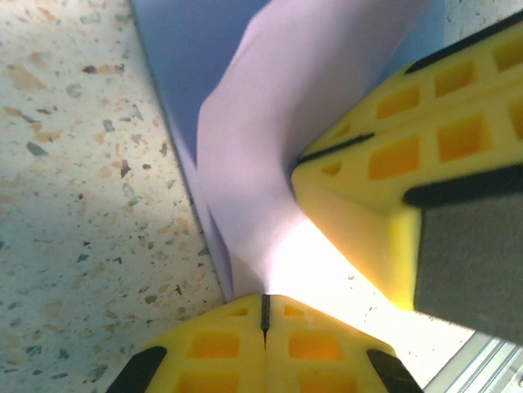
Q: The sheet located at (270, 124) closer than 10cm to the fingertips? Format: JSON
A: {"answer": true}
